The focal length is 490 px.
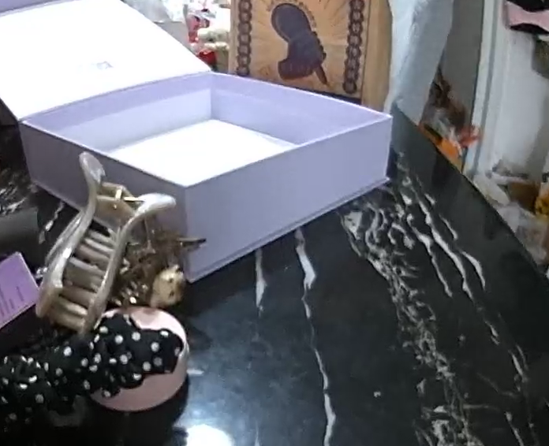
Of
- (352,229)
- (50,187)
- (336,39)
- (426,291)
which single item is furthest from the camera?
(336,39)

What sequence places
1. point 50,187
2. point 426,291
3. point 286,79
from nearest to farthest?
point 426,291
point 50,187
point 286,79

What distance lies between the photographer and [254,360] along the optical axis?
0.731 ft

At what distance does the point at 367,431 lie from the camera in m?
0.190

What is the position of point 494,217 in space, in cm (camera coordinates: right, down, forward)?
(18.8, -1.2, 38.4)

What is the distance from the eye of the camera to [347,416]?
197 millimetres

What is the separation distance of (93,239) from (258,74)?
0.339 metres

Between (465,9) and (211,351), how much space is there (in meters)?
2.393

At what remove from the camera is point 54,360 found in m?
0.161

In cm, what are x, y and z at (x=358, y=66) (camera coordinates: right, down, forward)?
(8.6, -15.3, 45.4)

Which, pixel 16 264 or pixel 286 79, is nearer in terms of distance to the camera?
pixel 16 264

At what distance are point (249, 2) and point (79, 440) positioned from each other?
1.435 feet

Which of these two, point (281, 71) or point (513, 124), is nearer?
point (281, 71)

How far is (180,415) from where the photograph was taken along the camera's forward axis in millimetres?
190

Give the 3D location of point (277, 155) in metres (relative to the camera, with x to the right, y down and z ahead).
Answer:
(0.003, -0.041, 0.295)

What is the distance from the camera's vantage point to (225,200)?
27.2 centimetres

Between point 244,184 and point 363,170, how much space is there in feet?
0.443

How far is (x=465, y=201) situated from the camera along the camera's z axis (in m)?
0.406

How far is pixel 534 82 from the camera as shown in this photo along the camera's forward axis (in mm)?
1932

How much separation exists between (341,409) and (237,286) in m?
0.099

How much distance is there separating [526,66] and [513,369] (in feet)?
6.930

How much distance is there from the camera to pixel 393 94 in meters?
0.729
